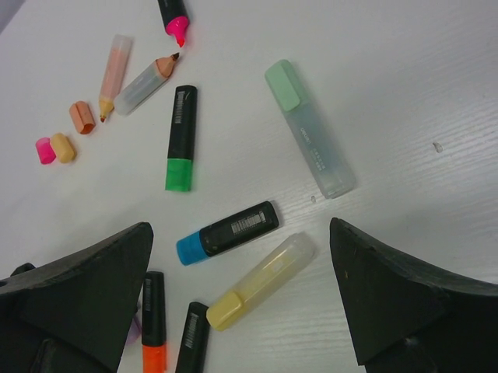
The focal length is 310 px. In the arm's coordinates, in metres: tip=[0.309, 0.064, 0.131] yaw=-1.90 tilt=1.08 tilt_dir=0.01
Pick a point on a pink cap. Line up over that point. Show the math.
Pink cap: pixel (45, 151)
Spot straight below the gripper: (317, 224)
Gap right in the image ≈ -0.385 m
Gap up in the image ≈ 0.102 m
Image right, in the arm's axes = (cos(yaw), sin(yaw)) = (cos(-1.90), sin(-1.90)) = (-0.323, -0.946)
Image up, in the arm's axes = (-sin(yaw), cos(yaw)) = (0.946, -0.323)
Move = gap right × image right + gap up × image up = -0.385 × (-0.323, -0.946) + 0.102 × (0.946, -0.323) = (0.221, 0.331) m
Target = tip + move = (0.309, 0.064) + (0.221, 0.331) = (0.530, 0.395) m
Distance to move = √(0.221² + 0.331²) = 0.398 m
Lined up already (within 0.02 m)? 0.398 ≥ 0.02, so no
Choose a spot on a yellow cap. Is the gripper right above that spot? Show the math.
Yellow cap: pixel (229, 308)
Spot straight below the gripper: (317, 224)
Gap right in the image ≈ -0.075 m
Gap up in the image ≈ -0.071 m
Image right, in the arm's axes = (cos(yaw), sin(yaw)) = (cos(-1.90), sin(-1.90)) = (-0.323, -0.946)
Image up, in the arm's axes = (-sin(yaw), cos(yaw)) = (0.946, -0.323)
Move = gap right × image right + gap up × image up = -0.075 × (-0.323, -0.946) + (-0.071) × (0.946, -0.323) = (-0.043, 0.094) m
Target = tip + move = (0.309, 0.064) + (-0.043, 0.094) = (0.266, 0.158) m
Distance to move = √((-0.043)² + 0.094²) = 0.103 m
Lined up (within 0.02 m)? 0.103 ≥ 0.02, so no
